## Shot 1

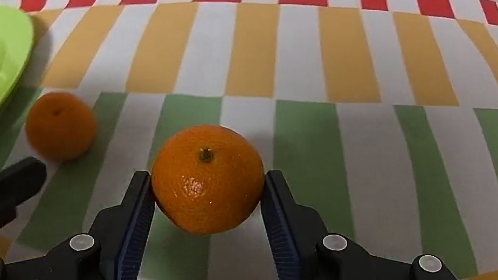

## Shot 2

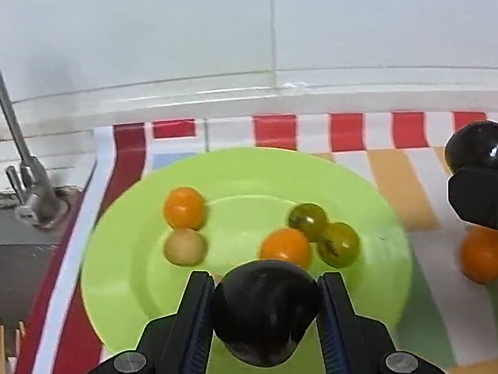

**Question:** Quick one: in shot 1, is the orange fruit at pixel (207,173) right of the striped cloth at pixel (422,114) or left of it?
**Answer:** left

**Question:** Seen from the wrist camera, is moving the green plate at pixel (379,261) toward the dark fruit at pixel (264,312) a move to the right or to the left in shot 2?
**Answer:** left

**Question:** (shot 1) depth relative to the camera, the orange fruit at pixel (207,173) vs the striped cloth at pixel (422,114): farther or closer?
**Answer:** closer

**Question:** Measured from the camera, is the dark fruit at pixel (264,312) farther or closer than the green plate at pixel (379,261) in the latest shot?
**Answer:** closer

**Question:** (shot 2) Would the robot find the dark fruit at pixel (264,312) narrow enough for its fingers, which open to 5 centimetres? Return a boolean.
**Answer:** true

